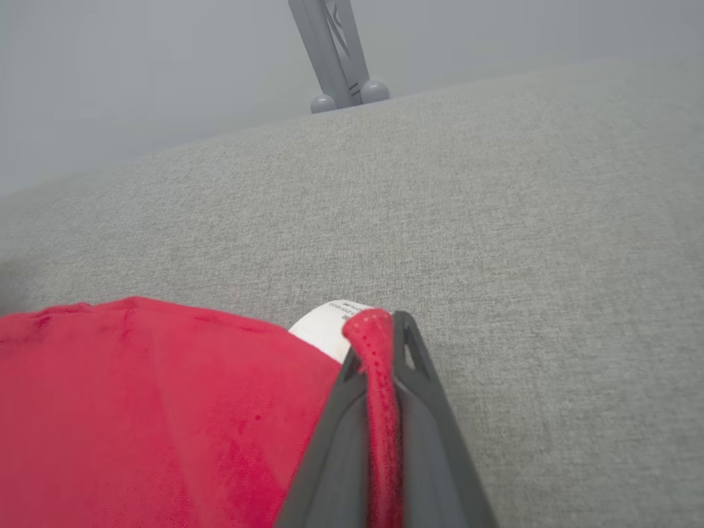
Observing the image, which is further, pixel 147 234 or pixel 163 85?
pixel 163 85

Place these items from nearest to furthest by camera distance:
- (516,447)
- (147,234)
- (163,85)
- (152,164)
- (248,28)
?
(516,447)
(147,234)
(152,164)
(248,28)
(163,85)

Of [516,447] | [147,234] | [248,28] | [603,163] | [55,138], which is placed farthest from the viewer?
[55,138]

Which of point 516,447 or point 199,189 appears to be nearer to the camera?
point 516,447

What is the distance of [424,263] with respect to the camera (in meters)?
0.15

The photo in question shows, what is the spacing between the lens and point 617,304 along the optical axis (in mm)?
117

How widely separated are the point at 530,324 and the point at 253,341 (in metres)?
0.10

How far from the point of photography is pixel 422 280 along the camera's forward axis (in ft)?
0.49

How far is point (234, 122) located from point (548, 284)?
530 mm

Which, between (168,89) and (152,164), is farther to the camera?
(168,89)

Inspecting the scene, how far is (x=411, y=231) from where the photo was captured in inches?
6.57

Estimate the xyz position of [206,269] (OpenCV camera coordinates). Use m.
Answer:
(-0.074, 0.003, 0.191)

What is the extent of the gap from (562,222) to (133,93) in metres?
0.60

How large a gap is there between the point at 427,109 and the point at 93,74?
1.694 ft

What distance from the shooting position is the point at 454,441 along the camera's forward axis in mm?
60

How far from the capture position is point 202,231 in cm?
21.3

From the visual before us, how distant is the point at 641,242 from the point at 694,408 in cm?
6.2

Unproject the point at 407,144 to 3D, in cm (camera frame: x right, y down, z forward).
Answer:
(3.2, -6.9, 21.3)

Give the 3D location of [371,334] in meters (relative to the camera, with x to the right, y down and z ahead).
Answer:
(0.005, 0.017, 0.087)

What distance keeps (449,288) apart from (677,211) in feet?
0.31

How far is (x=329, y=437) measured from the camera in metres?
0.07

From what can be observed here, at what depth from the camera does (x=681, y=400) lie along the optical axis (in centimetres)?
9.4

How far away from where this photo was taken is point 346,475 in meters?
0.06
